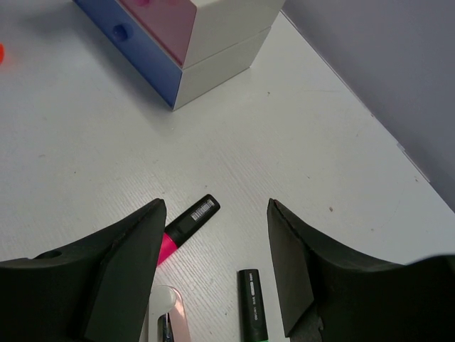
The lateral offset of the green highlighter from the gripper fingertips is 34 mm right.
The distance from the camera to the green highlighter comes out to 294 mm.
